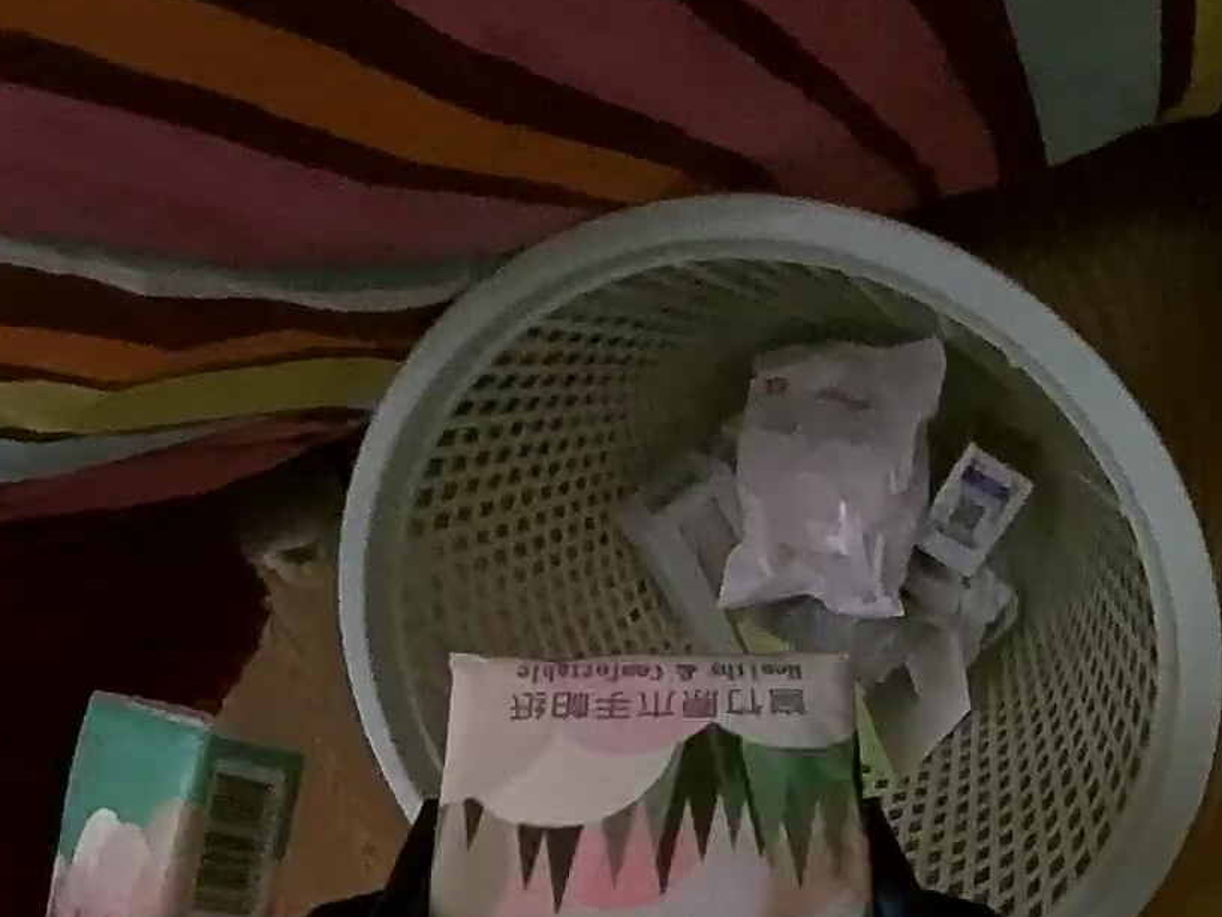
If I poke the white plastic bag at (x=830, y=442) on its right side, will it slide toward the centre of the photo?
yes
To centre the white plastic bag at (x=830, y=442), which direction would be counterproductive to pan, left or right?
left
